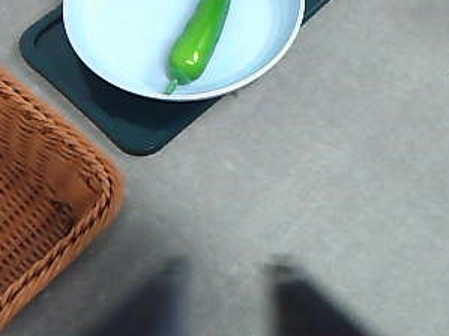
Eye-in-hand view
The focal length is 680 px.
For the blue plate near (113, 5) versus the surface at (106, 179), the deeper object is the blue plate near (113, 5).
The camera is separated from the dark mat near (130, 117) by 540mm.
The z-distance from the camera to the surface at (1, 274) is 480mm.
